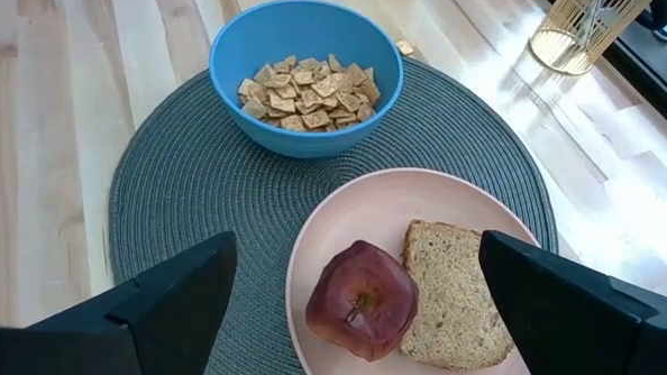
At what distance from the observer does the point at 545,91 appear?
40.3cm

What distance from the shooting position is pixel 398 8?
45.0 centimetres

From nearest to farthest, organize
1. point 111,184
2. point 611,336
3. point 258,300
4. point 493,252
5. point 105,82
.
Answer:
point 611,336
point 493,252
point 258,300
point 111,184
point 105,82

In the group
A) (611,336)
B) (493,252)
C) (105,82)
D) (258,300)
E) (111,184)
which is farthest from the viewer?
(105,82)

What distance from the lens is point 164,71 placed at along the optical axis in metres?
0.358

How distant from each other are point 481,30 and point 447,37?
51 millimetres

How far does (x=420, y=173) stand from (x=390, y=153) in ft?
0.158

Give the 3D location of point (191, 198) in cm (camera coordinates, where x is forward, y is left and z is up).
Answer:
(29.5, 11.4, -0.9)

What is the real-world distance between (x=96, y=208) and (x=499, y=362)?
31.2 cm

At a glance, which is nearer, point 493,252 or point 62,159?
point 493,252

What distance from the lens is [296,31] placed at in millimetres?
338

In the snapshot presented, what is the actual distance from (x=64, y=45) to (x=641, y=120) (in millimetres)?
611

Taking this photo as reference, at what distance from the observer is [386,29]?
0.426 meters

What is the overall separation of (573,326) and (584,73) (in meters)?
0.461

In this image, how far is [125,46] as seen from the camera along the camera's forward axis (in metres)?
0.369

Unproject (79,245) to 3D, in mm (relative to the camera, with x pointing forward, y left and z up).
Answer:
(267, 187, -43)

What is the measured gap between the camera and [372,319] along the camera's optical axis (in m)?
0.190

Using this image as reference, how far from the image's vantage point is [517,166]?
0.343 m

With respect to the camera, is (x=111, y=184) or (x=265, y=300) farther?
(x=111, y=184)

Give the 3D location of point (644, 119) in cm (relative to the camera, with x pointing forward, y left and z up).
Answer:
(39.7, -34.2, 7.5)

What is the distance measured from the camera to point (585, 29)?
41.7 centimetres

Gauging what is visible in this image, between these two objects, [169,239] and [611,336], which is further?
[169,239]

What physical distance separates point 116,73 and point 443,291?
1.157 feet
